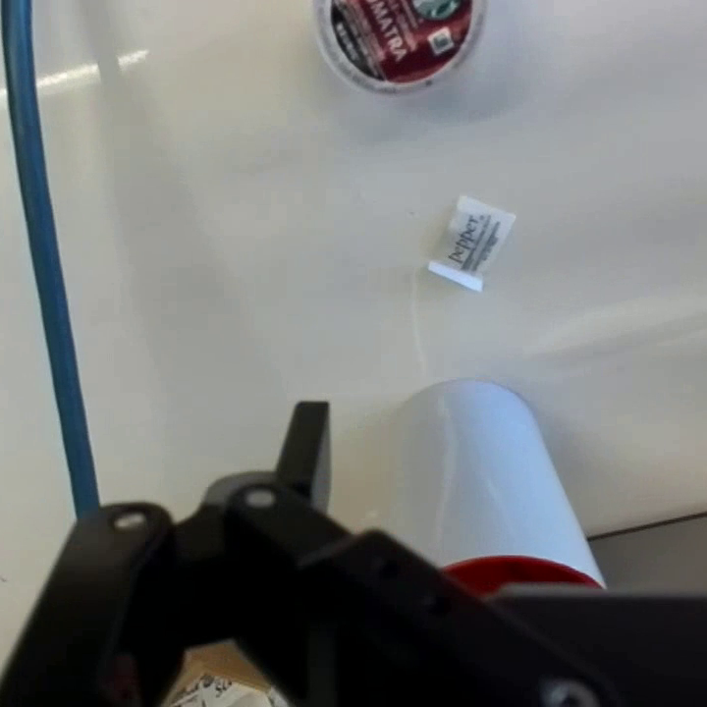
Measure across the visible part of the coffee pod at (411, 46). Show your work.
Actual size: about 4.2 cm
Endpoints: (324, 46), (469, 46)
Size in the image = 469 - 324 = 145 px
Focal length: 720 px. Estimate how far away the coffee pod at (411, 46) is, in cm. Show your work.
Depth = focal length * actual size / size in the image = 720 * 4.2 / 145 = 20.9 cm
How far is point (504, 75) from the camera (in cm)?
26.0
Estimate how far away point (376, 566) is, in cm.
9.2
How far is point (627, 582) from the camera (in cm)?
38.2
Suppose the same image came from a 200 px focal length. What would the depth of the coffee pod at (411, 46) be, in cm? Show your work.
Depth = focal length * actual size / size in the image = 200 * 4.2 / 145 = 5.8 cm
